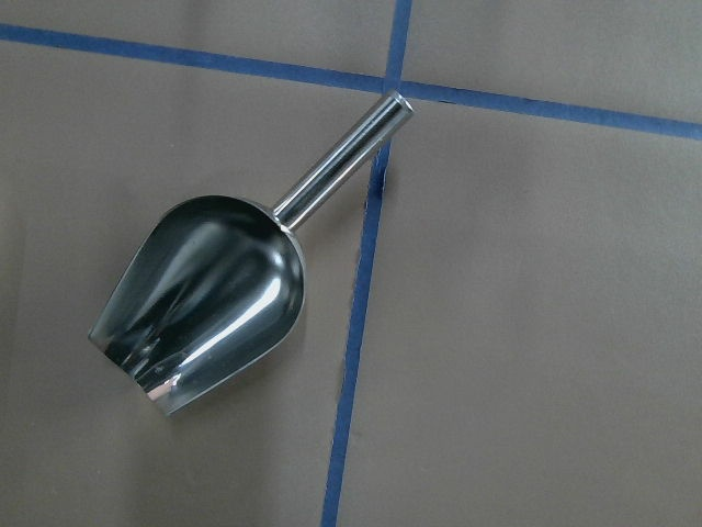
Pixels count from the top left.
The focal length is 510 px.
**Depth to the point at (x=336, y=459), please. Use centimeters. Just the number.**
33.6

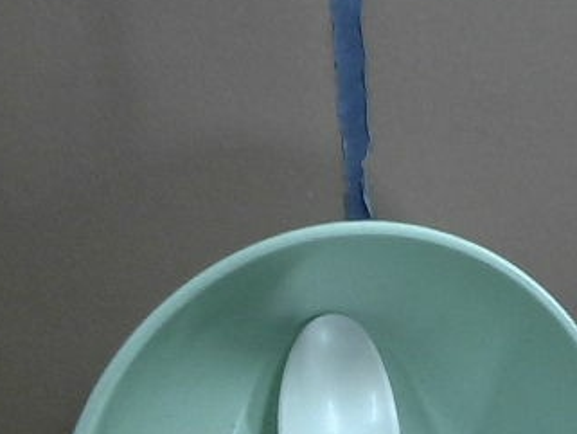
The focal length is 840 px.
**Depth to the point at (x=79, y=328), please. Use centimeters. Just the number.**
23.5

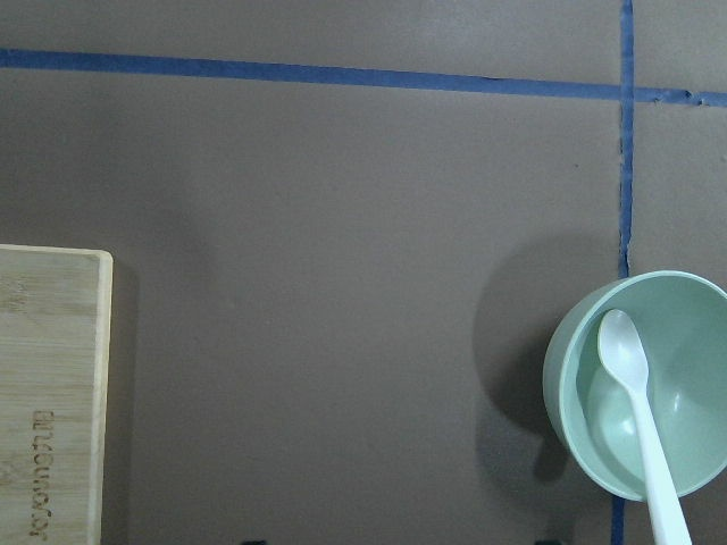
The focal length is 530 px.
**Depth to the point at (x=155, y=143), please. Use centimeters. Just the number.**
29.8

